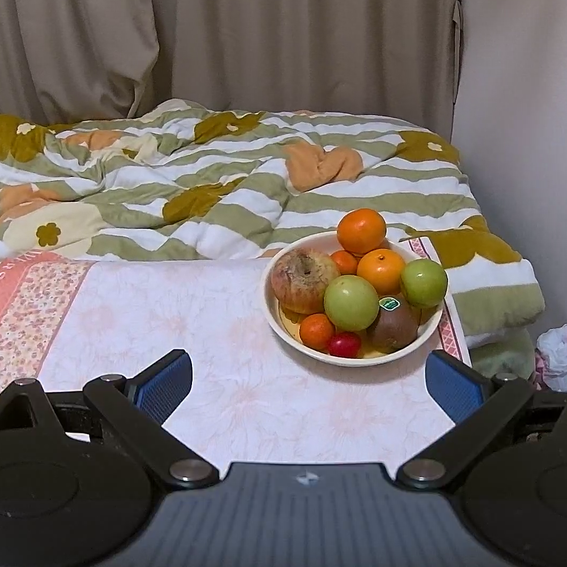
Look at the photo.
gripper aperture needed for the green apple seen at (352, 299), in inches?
2.0 inches
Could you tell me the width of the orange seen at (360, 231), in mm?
About 58 millimeters.
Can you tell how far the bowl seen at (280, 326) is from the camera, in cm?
I'd estimate 40.5 centimeters.
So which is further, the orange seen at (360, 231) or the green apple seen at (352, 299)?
I think the orange.
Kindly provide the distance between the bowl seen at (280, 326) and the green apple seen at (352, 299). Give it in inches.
Roughly 3.3 inches in a straight line.
